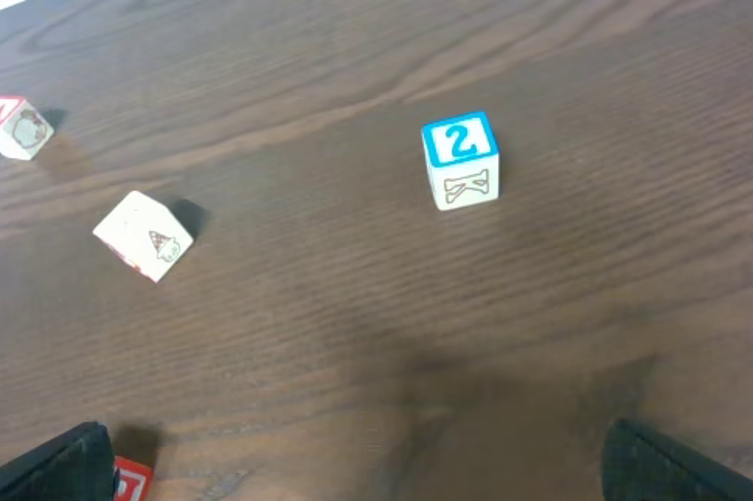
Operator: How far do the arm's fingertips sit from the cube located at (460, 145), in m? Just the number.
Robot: 0.16
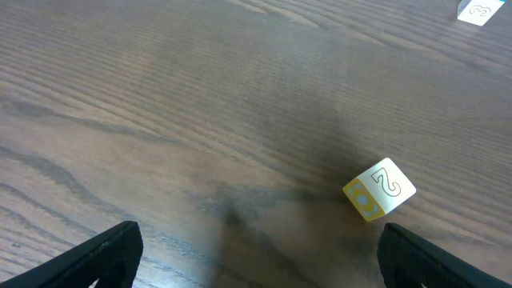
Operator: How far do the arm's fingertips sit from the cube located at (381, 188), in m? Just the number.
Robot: 0.11
